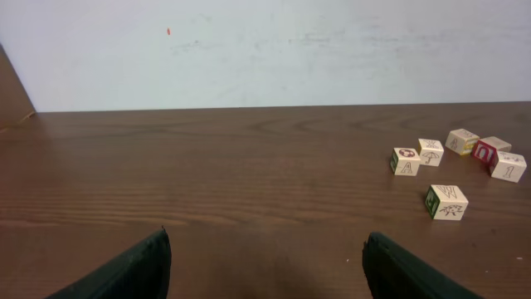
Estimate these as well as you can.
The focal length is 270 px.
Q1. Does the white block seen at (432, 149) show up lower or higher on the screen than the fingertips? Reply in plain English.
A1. The white block seen at (432, 149) is higher in the photo.

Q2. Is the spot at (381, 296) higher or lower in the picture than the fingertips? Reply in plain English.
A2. The spot at (381, 296) is lower in the picture.

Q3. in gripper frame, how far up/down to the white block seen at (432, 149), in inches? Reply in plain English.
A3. The up/down move of the end effector in its own frame that lines it up with the white block seen at (432, 149) is 3.9 inches down.

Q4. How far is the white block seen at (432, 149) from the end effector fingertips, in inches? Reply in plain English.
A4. The distance from the fingertips to the white block seen at (432, 149) is 15.0 inches.

